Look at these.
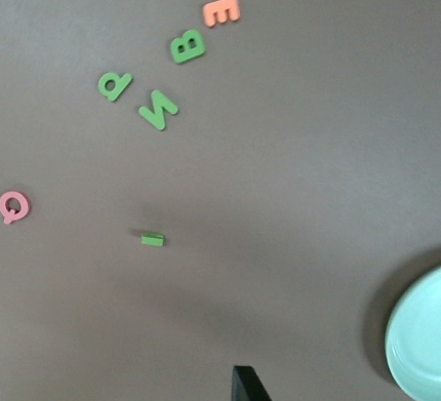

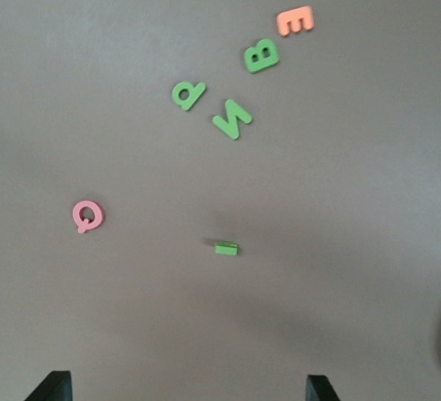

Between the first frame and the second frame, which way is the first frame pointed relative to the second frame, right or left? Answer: right
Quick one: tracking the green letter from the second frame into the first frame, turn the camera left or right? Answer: left
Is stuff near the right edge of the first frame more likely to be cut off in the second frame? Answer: yes
